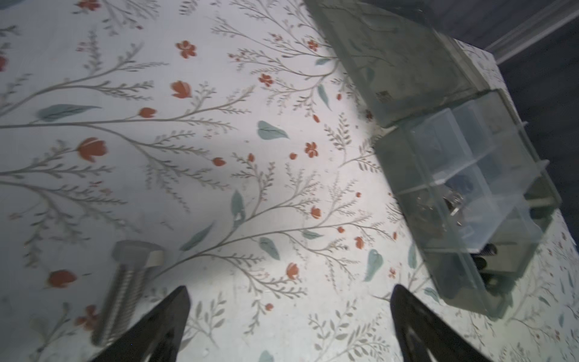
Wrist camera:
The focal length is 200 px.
(1) how far sideways is the silver screw at <137, 255> from the tool tip
(1) right by 0.08 metres (2) left by 0.08 metres
Solution: (2)
(2) Along the approach axis, how far is the silver screw at <137, 255> ahead of the jaws? A rough figure will do.
Solution: 0.02 metres
